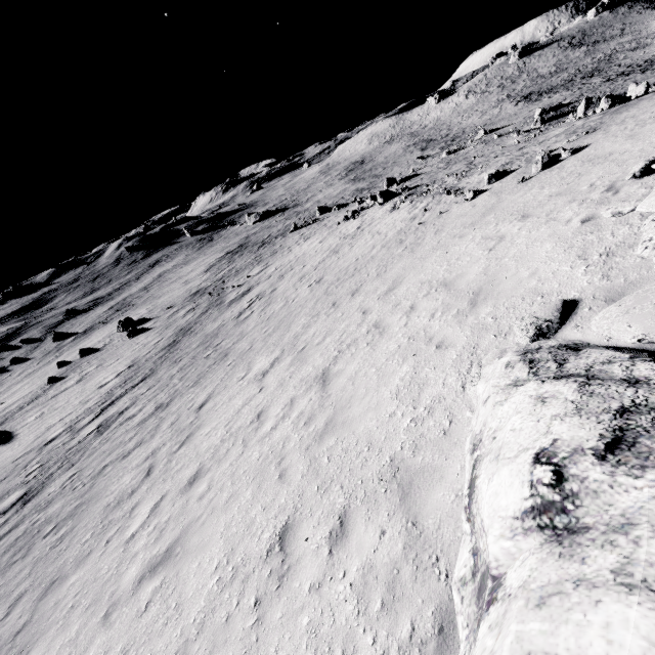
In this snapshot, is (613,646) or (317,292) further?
(317,292)

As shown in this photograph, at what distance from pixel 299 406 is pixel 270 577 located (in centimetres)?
384

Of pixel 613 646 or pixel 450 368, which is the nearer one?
pixel 613 646

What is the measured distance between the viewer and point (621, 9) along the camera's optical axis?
76.5 metres

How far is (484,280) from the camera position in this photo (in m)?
7.80

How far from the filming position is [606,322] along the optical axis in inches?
176

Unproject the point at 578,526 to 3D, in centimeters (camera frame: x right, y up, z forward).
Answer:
(170, -135, 222)

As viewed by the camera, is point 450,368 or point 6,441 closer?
point 450,368

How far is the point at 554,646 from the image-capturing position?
1608 millimetres

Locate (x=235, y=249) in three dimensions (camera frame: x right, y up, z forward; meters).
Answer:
(-14.99, 12.81, 53.59)

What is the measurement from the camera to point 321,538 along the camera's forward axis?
16.2 ft

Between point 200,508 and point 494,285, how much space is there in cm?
830

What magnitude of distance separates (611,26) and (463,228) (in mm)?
107023

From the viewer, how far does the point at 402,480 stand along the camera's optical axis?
4852mm

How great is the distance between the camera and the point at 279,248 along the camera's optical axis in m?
37.7

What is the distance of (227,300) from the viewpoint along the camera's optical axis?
25.3 metres

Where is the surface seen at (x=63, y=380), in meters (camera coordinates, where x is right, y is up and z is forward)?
(-21.78, -4.36, 27.06)

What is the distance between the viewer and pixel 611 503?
7.30ft

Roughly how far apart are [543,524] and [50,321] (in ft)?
265

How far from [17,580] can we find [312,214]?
1993 inches

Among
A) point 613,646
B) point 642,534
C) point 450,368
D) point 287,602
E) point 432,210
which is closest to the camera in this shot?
point 613,646

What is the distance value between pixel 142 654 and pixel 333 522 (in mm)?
3689

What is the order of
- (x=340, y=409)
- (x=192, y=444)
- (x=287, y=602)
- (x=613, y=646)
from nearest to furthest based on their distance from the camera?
(x=613, y=646) → (x=287, y=602) → (x=340, y=409) → (x=192, y=444)
